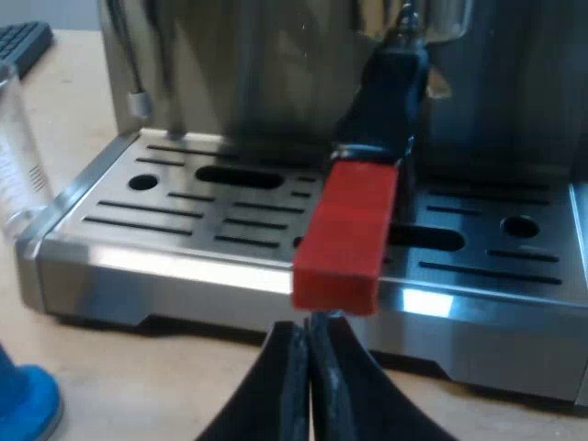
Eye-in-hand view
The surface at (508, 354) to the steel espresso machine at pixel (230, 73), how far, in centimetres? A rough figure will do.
23 cm

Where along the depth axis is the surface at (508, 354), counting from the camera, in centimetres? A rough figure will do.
26 cm

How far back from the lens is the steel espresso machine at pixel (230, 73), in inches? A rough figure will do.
14 in

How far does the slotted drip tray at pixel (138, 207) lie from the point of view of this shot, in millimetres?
330 mm

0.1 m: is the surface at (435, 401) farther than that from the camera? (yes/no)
yes

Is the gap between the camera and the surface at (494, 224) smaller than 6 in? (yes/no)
no

